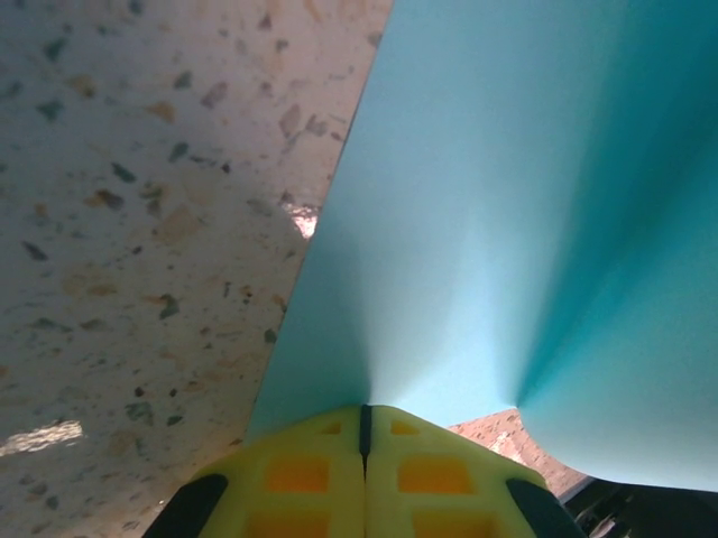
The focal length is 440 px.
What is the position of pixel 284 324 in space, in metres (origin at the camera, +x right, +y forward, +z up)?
(-0.012, 0.068, -0.009)

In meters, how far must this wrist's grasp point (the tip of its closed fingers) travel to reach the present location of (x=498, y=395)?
0.055

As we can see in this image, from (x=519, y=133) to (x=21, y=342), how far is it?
7.8 centimetres

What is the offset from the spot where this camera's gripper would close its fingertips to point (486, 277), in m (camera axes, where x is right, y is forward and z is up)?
(0.026, 0.001, 0.032)

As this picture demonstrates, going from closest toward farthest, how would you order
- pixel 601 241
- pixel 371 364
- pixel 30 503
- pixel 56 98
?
1. pixel 56 98
2. pixel 30 503
3. pixel 371 364
4. pixel 601 241

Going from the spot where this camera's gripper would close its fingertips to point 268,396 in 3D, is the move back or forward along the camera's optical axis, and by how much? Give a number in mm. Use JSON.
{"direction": "back", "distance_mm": 18}

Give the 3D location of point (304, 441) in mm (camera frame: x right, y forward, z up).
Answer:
(-9, 73, -29)

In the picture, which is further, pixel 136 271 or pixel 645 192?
pixel 645 192

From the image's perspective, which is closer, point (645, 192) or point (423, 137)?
point (423, 137)

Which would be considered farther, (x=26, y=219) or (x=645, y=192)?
(x=645, y=192)

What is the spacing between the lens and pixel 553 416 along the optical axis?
13.0cm

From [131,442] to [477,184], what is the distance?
0.069 m

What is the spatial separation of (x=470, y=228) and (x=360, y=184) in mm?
29

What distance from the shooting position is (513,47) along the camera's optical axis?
0.065 metres

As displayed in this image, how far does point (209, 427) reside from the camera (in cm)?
7.1

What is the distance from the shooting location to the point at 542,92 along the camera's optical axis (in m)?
0.073

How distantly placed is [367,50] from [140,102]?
2.6cm

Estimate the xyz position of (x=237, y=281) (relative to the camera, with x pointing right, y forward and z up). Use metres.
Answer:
(-0.016, 0.059, -0.002)

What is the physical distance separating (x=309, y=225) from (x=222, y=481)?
0.126 ft

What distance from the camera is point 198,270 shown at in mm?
55

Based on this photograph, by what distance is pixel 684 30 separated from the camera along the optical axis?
3.23 inches

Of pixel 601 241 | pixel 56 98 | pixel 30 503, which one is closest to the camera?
pixel 56 98

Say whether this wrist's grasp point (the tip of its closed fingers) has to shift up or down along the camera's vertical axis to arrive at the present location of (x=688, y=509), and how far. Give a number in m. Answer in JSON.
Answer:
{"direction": "down", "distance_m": 0.151}

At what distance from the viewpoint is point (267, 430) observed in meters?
0.080

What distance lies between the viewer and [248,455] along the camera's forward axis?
68mm

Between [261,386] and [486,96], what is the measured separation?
0.059 metres

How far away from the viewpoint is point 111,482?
2.60 inches
